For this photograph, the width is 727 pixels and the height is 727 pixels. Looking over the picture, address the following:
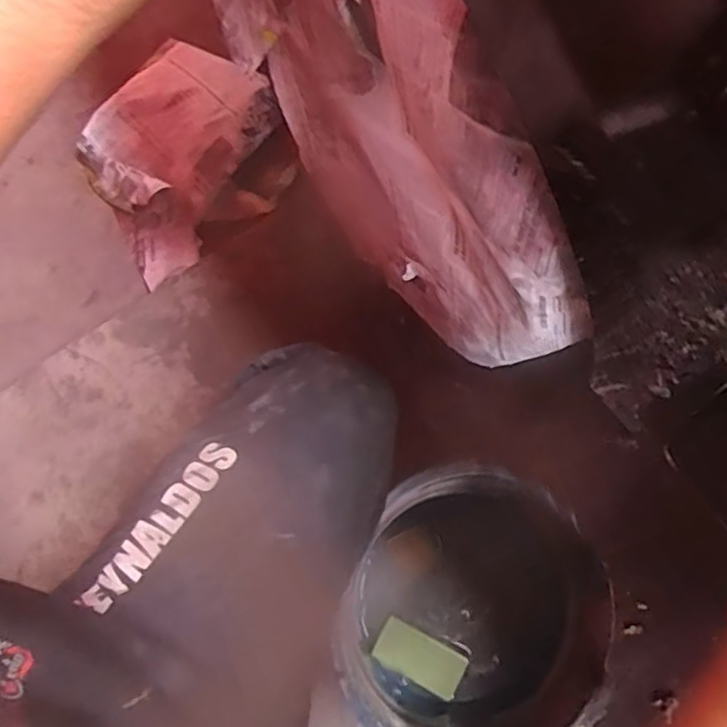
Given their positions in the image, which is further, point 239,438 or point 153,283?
point 153,283

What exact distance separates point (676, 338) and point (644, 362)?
64 mm

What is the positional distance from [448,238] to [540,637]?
0.436m

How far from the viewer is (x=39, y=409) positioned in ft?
2.708

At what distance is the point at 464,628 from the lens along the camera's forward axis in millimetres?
729

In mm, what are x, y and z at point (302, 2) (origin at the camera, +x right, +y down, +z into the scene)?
(-53, -313, 571)

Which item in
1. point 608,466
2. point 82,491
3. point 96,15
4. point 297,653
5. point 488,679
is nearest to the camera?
point 96,15

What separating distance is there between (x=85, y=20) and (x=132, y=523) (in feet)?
1.344

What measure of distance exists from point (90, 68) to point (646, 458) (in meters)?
0.989

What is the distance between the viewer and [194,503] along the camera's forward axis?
504 millimetres

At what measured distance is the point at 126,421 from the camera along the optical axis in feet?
2.738

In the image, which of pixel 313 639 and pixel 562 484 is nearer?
pixel 313 639

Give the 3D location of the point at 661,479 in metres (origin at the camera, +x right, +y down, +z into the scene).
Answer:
(0.396, 0.155, 0.875)

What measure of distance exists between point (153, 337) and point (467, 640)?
54.4cm

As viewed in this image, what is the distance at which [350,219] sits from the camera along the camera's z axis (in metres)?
0.863

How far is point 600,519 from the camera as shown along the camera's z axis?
901 millimetres

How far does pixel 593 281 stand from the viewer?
1.413 feet

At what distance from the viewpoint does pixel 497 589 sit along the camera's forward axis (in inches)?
28.72

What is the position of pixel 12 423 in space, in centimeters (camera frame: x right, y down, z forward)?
(-43.4, 7.4, 81.4)

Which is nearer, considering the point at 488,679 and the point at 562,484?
the point at 488,679

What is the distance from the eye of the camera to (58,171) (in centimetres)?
97.0

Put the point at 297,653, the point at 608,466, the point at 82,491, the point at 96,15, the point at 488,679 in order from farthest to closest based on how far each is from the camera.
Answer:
the point at 608,466
the point at 82,491
the point at 488,679
the point at 297,653
the point at 96,15

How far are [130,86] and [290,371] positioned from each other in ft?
2.103
